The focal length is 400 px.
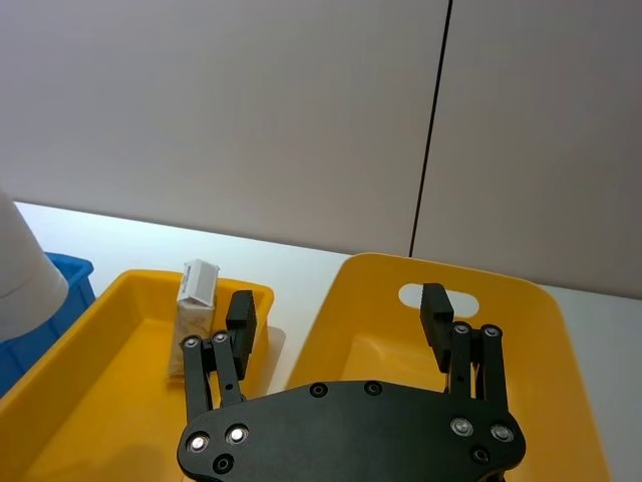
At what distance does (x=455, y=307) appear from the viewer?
1.667 feet

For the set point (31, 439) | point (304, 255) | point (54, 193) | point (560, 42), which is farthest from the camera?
point (54, 193)

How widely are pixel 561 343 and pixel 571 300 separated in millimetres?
255

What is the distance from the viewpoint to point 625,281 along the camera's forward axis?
535 millimetres

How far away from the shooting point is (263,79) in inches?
19.31

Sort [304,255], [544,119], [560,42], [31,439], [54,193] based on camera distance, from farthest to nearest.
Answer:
[54,193], [304,255], [544,119], [560,42], [31,439]

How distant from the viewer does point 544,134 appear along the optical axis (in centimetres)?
44.3

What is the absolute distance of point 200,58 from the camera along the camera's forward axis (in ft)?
1.60

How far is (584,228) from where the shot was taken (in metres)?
0.50

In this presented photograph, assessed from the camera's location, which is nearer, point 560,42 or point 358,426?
point 358,426

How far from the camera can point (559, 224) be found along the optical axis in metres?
0.51

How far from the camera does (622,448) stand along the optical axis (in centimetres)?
37.8

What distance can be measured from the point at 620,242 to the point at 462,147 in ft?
0.79

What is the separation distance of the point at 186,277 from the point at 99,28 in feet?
1.17

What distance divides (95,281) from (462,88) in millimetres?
529

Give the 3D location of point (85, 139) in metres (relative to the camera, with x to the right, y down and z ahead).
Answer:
(-0.361, -0.155, 0.596)

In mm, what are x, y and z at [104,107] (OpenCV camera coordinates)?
(-310, -189, 557)

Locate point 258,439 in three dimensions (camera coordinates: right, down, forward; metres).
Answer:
(-0.017, 0.052, 0.103)

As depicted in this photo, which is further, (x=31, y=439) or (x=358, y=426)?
(x=31, y=439)

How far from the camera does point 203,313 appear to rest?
366 mm

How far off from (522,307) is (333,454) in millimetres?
354

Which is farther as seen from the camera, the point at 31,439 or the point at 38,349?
the point at 38,349

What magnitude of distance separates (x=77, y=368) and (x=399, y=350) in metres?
0.33
